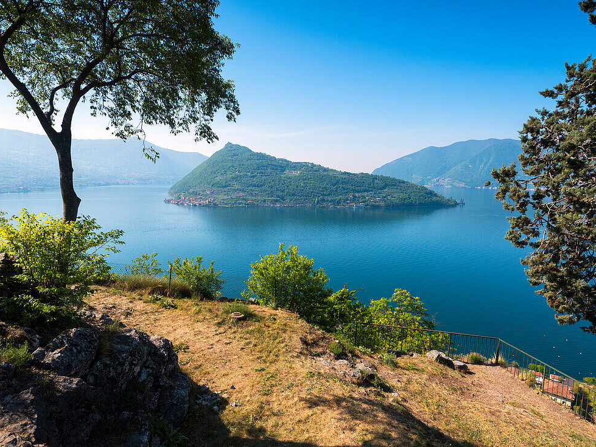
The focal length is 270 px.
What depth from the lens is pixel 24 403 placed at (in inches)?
126

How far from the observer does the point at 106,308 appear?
9811 millimetres

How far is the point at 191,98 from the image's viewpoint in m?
9.41

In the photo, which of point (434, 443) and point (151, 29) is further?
point (151, 29)

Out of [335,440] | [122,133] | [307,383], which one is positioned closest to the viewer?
[335,440]

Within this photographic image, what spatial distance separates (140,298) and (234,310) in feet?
13.9

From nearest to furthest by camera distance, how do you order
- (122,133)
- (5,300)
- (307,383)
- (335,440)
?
(5,300), (335,440), (307,383), (122,133)

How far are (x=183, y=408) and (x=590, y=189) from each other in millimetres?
14371

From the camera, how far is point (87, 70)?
764cm

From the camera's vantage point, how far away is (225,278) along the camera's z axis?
47.8 metres

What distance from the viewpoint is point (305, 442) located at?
527cm

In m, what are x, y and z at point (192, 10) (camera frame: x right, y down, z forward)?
(-3.05, -6.11, 7.69)

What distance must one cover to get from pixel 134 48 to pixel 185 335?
929 cm

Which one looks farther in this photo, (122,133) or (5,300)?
(122,133)

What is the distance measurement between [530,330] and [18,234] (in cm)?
4887

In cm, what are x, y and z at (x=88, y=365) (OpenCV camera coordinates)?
(-328, 222, 417)

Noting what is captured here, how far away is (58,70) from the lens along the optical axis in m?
8.53

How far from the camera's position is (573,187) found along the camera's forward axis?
994cm

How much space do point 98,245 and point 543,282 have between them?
16.0 m

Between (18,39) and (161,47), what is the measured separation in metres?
3.80

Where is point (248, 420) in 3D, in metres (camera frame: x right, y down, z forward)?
(-1.09, 4.28, 5.79)

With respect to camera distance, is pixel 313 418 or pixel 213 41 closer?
pixel 313 418

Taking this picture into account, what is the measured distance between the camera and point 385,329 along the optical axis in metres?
21.5
